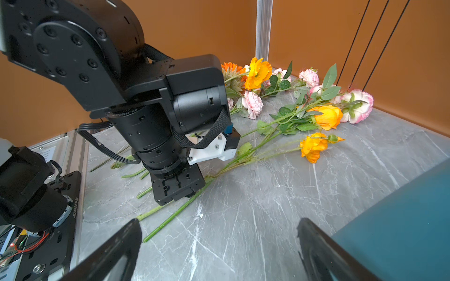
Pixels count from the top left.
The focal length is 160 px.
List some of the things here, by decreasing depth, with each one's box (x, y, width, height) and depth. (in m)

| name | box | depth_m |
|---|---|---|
| pink flower | [299, 69, 20, 19] | 0.451 |
| orange flower | [221, 62, 26, 31] | 0.441 |
| pink flower | [242, 91, 21, 28] | 0.424 |
| pink flower | [309, 85, 13, 11] | 0.399 |
| pink flower | [340, 89, 34, 35] | 0.366 |
| yellow flower | [308, 105, 35, 25] | 0.347 |
| yellow flower | [328, 134, 17, 10] | 0.332 |
| yellow flower | [245, 57, 27, 33] | 0.332 |
| yellow flower | [300, 133, 28, 30] | 0.314 |

